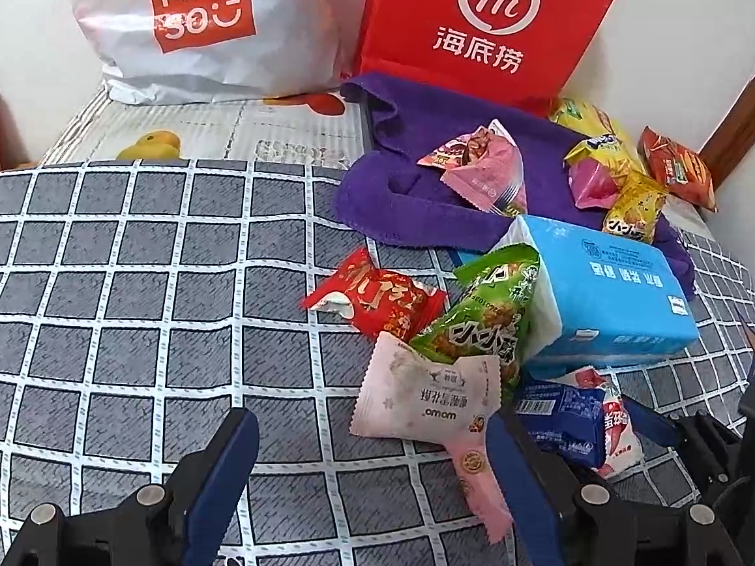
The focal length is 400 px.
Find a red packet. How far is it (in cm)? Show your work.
Location: (372, 298)
Edges: (358, 330), (392, 270)
Apparent size = √((392 - 358)² + (330 - 270)²) = 69 px
Actual size ≈ 3.9 cm
Distance = focal length × actual size / apparent size = 400 × 3.9 / 69 = 22.6 cm
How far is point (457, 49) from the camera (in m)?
0.34
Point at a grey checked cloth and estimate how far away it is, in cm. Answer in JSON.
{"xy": [118, 314], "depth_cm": 19.4}
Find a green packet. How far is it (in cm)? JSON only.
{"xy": [478, 314], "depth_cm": 20.4}
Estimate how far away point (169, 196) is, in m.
0.24
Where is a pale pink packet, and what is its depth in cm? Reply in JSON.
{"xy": [425, 395], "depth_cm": 19.2}
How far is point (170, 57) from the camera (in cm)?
27.1
